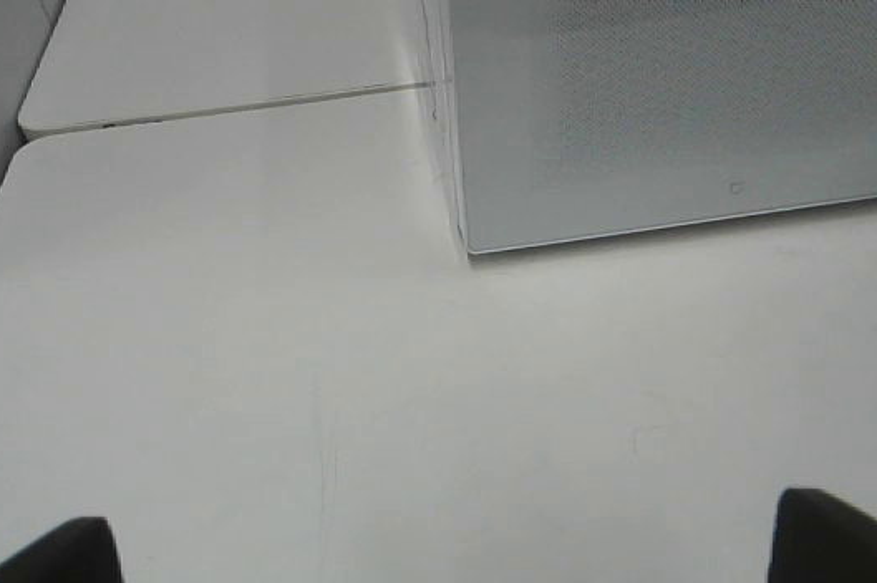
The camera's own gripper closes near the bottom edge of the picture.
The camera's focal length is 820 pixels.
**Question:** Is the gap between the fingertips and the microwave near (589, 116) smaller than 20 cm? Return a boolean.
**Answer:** False

